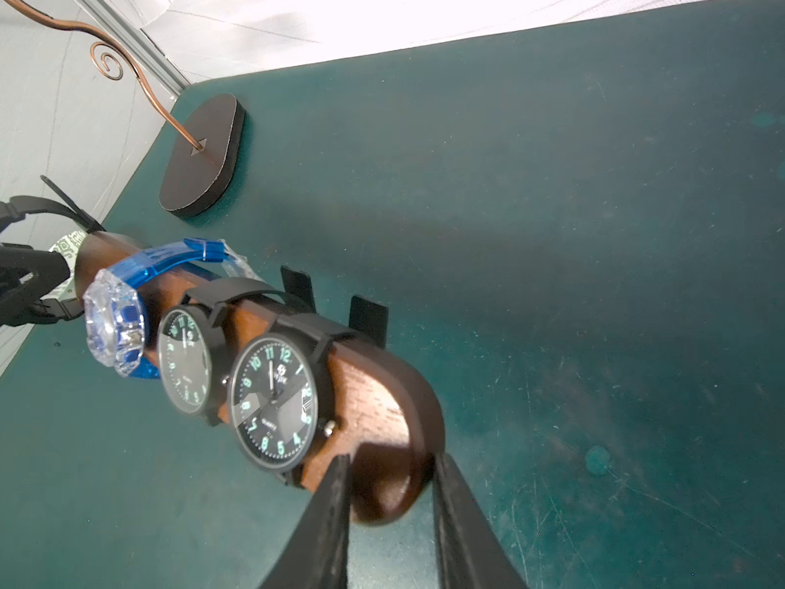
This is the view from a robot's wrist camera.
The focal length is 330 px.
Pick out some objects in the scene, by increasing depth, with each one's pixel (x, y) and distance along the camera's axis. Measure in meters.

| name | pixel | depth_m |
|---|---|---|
| black wristwatch | [280, 397] | 0.106 |
| black wristwatch | [195, 359] | 0.124 |
| blue transparent wristwatch | [118, 326] | 0.142 |

